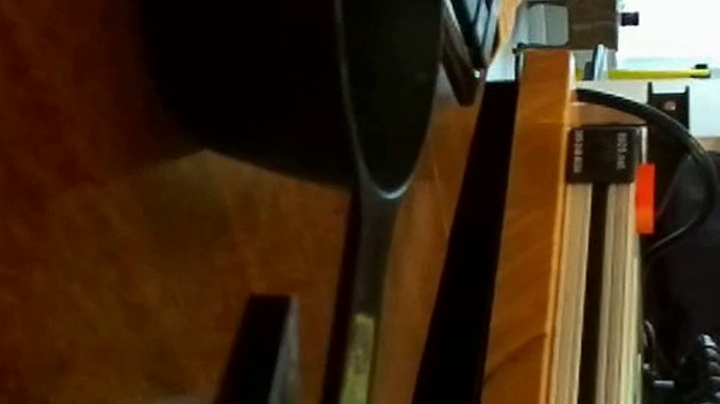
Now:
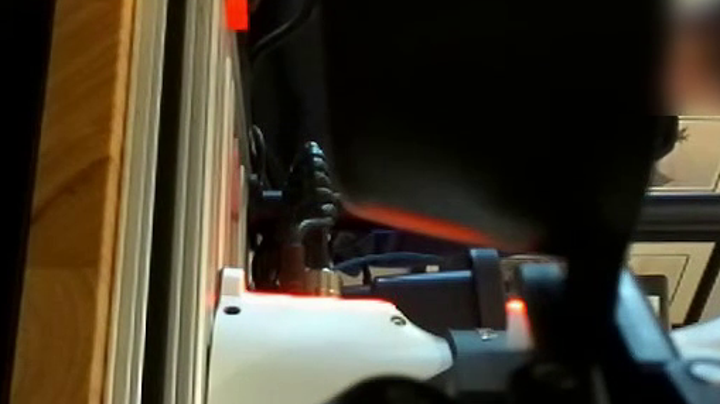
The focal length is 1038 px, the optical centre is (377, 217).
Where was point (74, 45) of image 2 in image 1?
[518, 245]
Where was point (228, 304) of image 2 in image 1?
out of view
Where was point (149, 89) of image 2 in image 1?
[575, 281]
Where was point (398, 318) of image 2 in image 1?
out of view
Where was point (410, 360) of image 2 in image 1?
out of view
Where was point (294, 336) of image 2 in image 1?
out of view
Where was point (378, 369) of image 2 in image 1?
out of view
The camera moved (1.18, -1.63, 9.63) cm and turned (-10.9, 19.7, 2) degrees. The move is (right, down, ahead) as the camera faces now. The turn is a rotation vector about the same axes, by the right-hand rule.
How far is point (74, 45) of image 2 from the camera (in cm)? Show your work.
Match in image 1: (518, 245)
Lens distortion: small
Without the rotation = (518, 245) rotated by (10.9, -19.7, -2) degrees = (153, 44)
Disparity in x = 153 − 74 = 79 px
Pixels from centre = 153 − 377 = -224 px
Depth = (focal length × move right − pixels from centre × move ahead) ÷ disparity = (1038 × 1.18 − (-224) × 9.63) ÷ 79 = (1224.84 − (-2157.12)) ÷ 79 = 3381.96 ÷ 79 = 42.8 cm
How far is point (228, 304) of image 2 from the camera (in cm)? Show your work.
Match in image 1: out of view, so can't triangulate
Depth ≈ 45.8 cm
